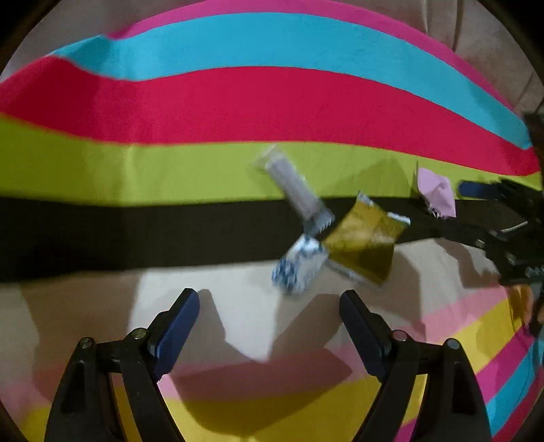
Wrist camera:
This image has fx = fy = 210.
**camera to the surface at x=373, y=110 distance pls
Report lengths in metres. Leave out the unit.**
0.140

**What distance separates the surface at x=219, y=356 from the camera (metres)? Leave out the unit.**
0.092

**Distance from the surface at x=219, y=356 to the gold packet seen at x=365, y=243 (metres)? Leave out the unit.**
0.107

**what's the real distance the surface at x=425, y=228 to the surface at x=291, y=114
Report lengths in metres. Leave out the unit.**
0.139

**How long would a straight line from the surface at x=193, y=77 to the surface at x=398, y=338 be (metres)? Leave out the unit.**
0.205

**At what distance from the camera does the surface at x=193, y=77 appear (metres)? Leave out the unit.**
0.122

**Based on this photo, what's the distance between the surface at x=373, y=110 and the surface at x=335, y=230 (metres)? Leave out the unit.**
0.113

